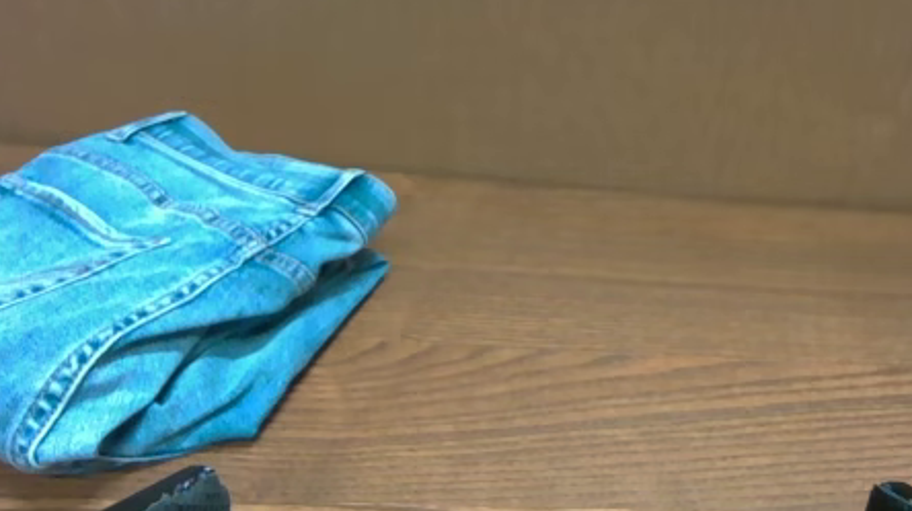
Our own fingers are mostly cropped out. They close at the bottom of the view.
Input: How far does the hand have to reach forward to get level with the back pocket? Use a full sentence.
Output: Along where the gripper points, the separation between its tips and the back pocket is 25.2 centimetres.
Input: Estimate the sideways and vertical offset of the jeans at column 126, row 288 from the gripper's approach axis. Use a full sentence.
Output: The alignment correction needed for the jeans at column 126, row 288 in the tool frame is 19.7 centimetres left and 7.1 centimetres down.
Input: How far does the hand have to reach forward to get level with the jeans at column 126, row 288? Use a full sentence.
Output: Along where the gripper points, the separation between its tips and the jeans is 20.3 centimetres.
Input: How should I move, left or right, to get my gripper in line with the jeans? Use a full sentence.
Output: The side of the gripper that the jeans is on is the left.
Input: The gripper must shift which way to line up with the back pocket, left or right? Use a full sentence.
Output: To bring the tool in line with the back pocket, nudge it left.
